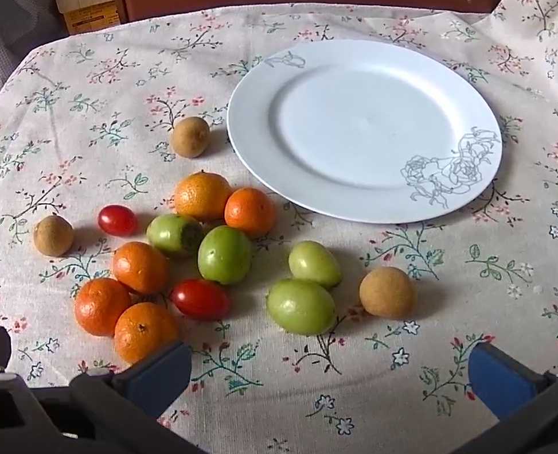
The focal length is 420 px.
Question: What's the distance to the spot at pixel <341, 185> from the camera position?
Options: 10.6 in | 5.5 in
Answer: 10.6 in

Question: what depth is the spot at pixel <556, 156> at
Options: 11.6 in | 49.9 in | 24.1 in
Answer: 11.6 in

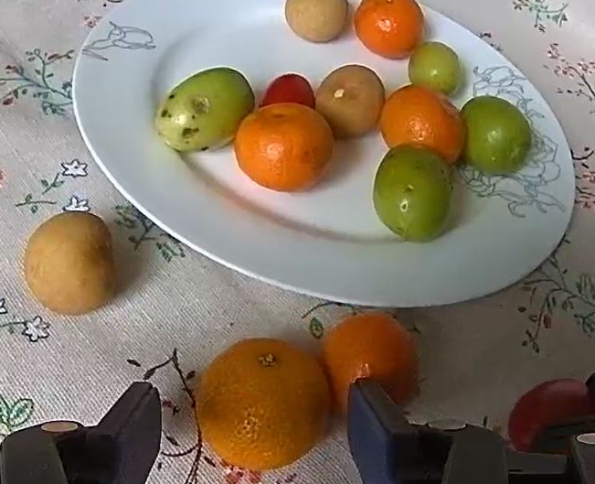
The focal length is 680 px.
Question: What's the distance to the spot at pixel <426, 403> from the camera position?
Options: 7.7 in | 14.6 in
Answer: 7.7 in

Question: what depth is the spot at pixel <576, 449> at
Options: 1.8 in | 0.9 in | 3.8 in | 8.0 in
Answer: 3.8 in

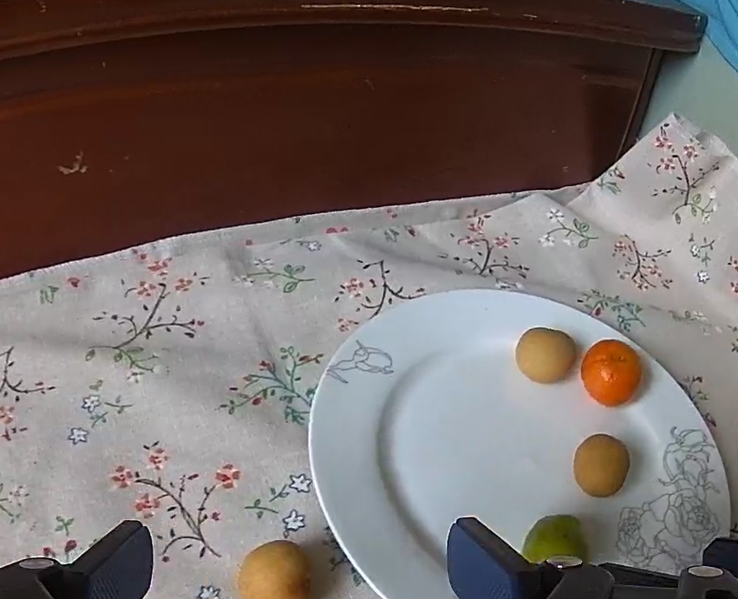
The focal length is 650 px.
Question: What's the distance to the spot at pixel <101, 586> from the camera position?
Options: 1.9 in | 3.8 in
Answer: 3.8 in

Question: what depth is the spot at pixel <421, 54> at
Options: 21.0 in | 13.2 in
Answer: 13.2 in

